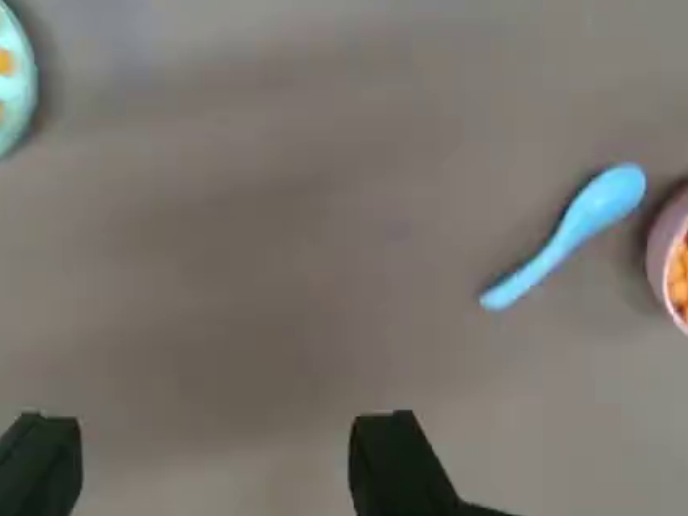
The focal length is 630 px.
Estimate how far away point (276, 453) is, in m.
0.525
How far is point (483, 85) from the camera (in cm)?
44.0
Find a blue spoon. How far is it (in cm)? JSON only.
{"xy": [612, 195], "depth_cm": 46.4}
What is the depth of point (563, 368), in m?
0.530
